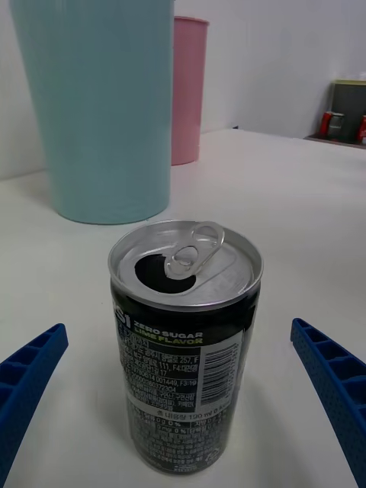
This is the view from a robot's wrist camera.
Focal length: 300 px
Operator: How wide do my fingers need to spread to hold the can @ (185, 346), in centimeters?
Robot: around 4.7 cm
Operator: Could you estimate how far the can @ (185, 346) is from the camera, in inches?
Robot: around 3.6 in
